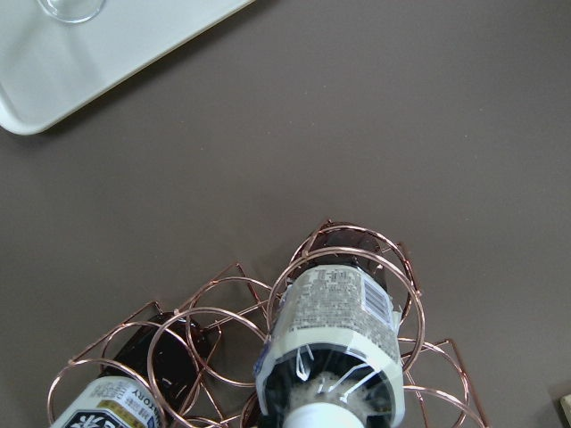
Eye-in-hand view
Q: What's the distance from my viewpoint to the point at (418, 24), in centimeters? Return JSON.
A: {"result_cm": 32.7}
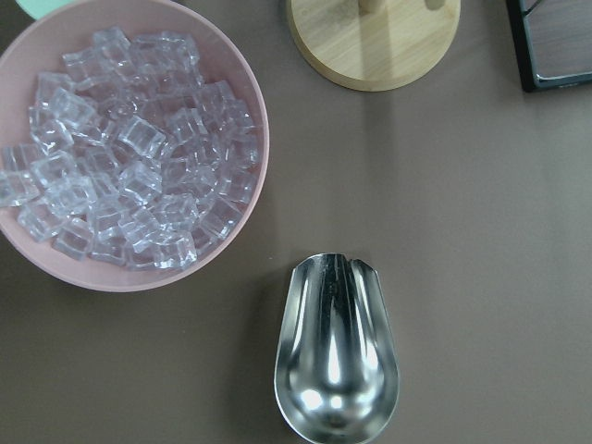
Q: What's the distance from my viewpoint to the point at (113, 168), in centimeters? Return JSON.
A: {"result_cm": 32.7}
